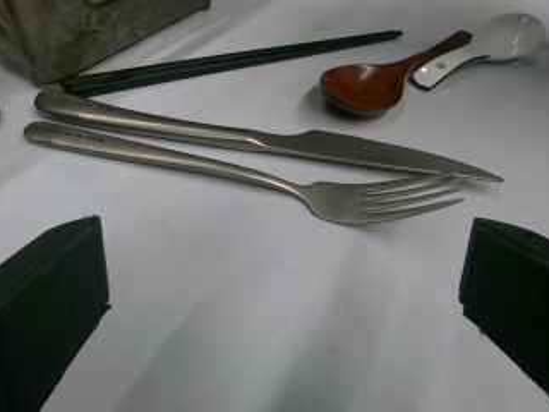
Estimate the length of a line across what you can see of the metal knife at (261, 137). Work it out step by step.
Actual span ≈ 22.5 cm
Endpoints: (34, 102), (487, 172)
Apparent span = √((487 - 34)² + (172 - 102)²) = 458 px
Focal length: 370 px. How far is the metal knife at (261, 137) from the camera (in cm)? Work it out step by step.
Distance from the camera = focal length × actual span / apparent span = 370 × 22.5 / 458 = 18.2 cm
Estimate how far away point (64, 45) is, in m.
0.19
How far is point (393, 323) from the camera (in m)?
0.14
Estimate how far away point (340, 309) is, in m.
0.14
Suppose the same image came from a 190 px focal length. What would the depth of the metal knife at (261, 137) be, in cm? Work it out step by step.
Distance from the camera = focal length × actual span / apparent span = 190 × 22.5 / 458 = 9.3 cm
